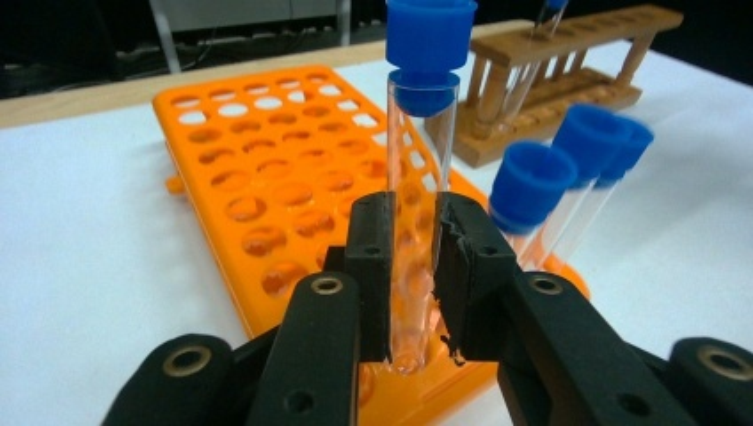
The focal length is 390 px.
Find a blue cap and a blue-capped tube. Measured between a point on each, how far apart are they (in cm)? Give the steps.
Blue cap: at (537, 173), depth ~ 8.8 cm
Blue-capped tube: at (430, 25), depth ~ 5.7 cm
Offset across the image ~ 3.4 cm
Depth offset = 8.8 - 5.7 = 3.1 cm
Straight-line distance = sqrt(offset across the image**2 + depth offset**2) = sqrt(3.4**2 + 3.1**2) = 4.6 cm
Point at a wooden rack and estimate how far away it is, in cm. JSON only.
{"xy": [569, 84], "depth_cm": 38.7}
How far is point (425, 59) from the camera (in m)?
0.06
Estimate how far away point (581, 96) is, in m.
0.37
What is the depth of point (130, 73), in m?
1.70
